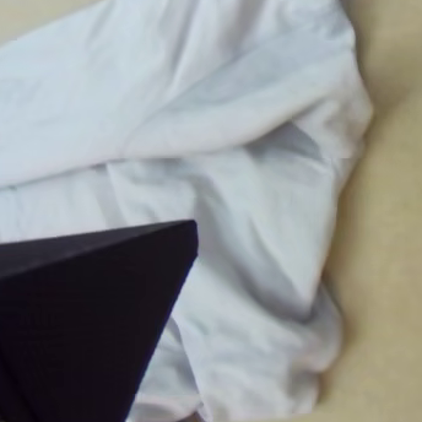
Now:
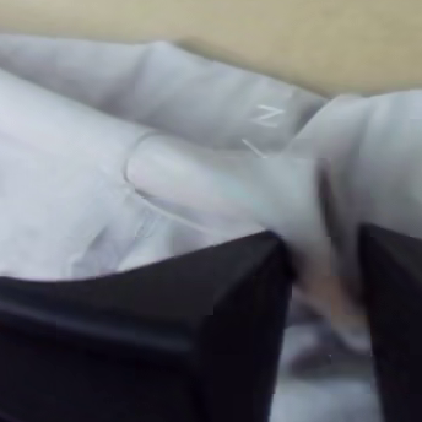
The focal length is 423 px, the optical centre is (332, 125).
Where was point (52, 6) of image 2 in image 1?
[60, 7]
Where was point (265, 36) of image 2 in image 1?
out of view
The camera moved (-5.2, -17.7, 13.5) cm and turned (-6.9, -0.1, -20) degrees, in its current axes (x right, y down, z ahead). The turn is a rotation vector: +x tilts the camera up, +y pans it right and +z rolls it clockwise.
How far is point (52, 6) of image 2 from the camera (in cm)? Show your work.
Match in image 1: (60, 7)
Lens distortion: too large to triangulate
Depth ≈ 18.9 cm
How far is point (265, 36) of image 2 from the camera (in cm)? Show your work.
Match in image 1: out of view, so can't triangulate
Depth ≈ 17.7 cm
